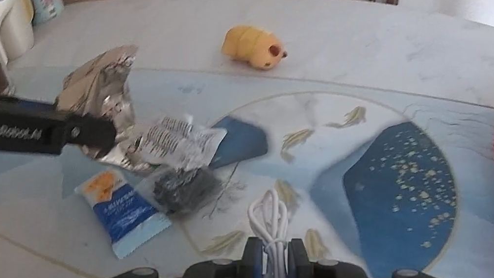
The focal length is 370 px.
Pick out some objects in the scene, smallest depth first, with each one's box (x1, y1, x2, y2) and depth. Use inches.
- silver foil bag: [57, 46, 153, 175]; 8.2 in
- white printed packet: [76, 169, 171, 259]; 10.5 in
- white printed packet: [126, 115, 227, 171]; 12.8 in
- yellow toy: [222, 25, 287, 70]; 16.4 in

